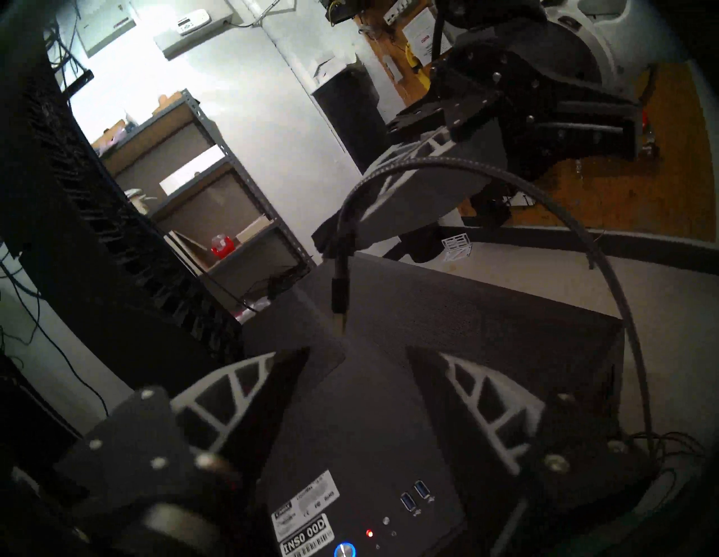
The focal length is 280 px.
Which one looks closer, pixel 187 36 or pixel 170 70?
pixel 187 36

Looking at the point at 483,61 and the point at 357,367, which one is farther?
the point at 357,367

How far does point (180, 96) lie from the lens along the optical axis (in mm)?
1077

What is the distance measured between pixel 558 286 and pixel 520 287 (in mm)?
160

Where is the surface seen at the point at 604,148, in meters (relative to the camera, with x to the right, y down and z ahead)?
(0.093, -0.048, 0.085)

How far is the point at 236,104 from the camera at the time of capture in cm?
145.3

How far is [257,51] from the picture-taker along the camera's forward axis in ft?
4.689

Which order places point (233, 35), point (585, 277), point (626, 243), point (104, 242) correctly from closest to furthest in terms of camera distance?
1. point (104, 242)
2. point (626, 243)
3. point (585, 277)
4. point (233, 35)

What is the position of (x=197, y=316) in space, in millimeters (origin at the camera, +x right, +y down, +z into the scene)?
(-322, 81, 526)

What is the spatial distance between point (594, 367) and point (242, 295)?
1.713 metres

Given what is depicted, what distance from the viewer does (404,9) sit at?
2.772 ft

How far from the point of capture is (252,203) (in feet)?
5.215

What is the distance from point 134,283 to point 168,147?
1399 mm

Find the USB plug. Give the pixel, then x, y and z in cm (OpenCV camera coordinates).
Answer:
(338, 299), at (-0.8, 0.9, 11.4)

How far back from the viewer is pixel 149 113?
127.0cm

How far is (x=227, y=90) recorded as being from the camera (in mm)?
1416

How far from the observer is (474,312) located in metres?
0.288

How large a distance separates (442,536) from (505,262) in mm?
1422
